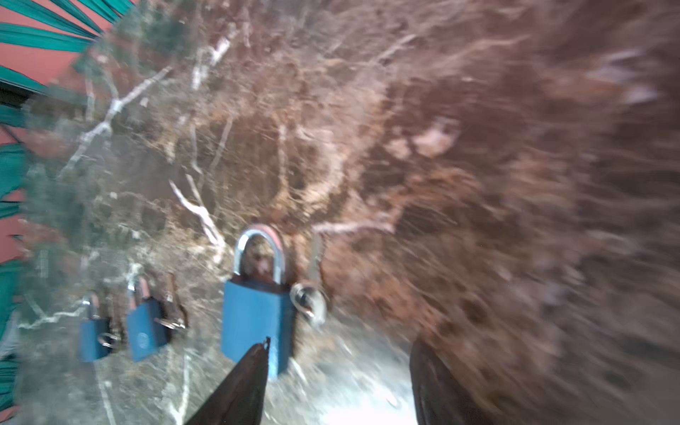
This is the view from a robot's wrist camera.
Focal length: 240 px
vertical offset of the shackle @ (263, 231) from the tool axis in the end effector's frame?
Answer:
2.6 centimeters up
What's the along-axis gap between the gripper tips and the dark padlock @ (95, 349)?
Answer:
Around 8.8 centimeters
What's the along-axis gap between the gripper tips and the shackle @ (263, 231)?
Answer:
Around 5.0 centimeters
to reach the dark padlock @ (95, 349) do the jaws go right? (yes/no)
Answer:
No
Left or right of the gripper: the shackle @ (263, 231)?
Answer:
Left
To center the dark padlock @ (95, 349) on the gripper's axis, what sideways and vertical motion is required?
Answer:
22.3 centimeters left, 11.2 centimeters down
